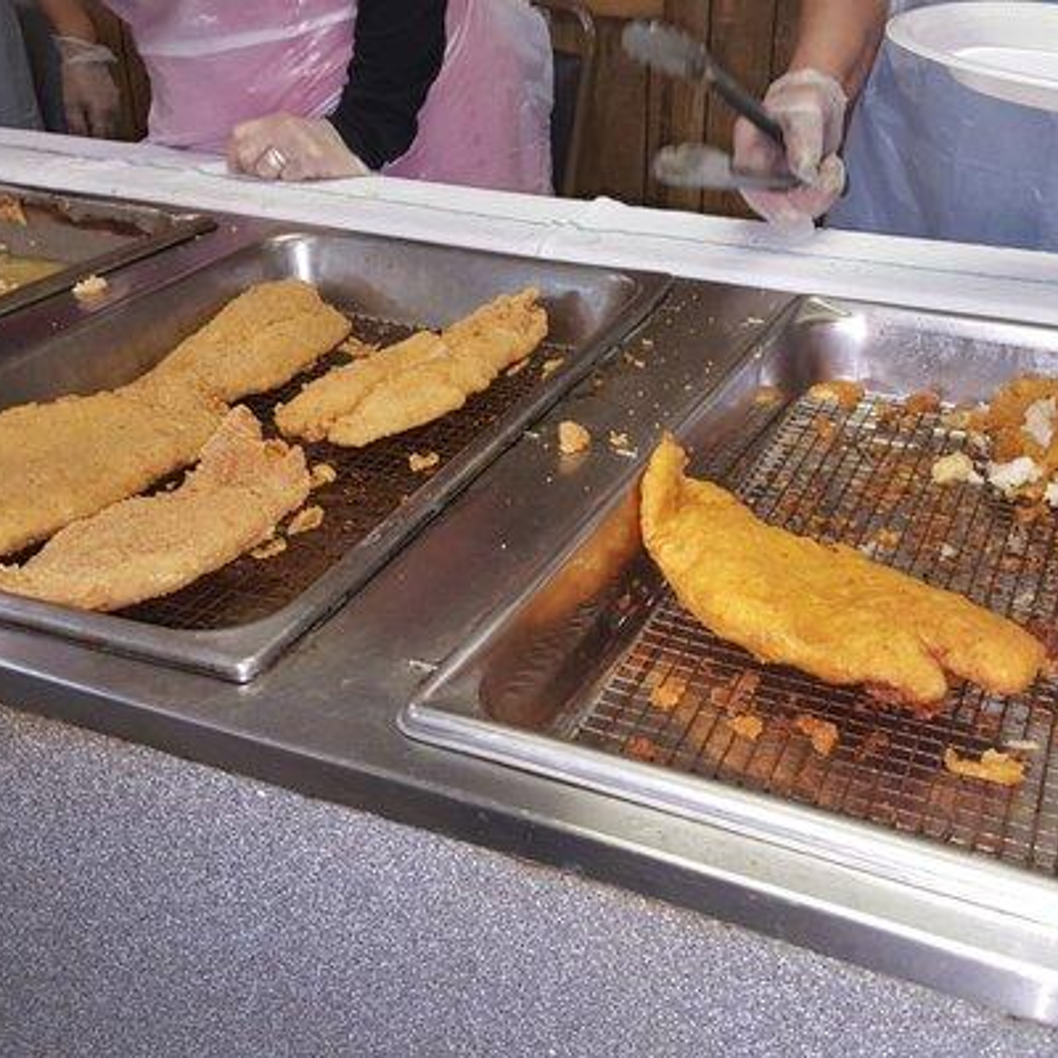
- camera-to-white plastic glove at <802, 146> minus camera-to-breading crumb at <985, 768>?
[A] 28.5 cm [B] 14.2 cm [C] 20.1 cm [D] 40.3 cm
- D
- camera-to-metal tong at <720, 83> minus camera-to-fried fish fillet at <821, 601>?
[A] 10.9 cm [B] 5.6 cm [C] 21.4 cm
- C
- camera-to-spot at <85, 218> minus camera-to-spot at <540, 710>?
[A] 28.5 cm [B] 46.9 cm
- B
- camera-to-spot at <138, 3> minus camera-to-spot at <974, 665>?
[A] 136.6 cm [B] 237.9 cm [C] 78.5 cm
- C
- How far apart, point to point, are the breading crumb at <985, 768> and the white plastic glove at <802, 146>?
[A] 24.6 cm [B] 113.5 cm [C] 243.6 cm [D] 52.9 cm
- D
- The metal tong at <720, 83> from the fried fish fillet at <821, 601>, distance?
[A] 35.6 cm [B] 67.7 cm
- A
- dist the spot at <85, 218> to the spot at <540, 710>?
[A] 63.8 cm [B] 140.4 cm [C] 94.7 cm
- A
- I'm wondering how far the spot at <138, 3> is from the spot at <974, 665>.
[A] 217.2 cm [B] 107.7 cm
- B
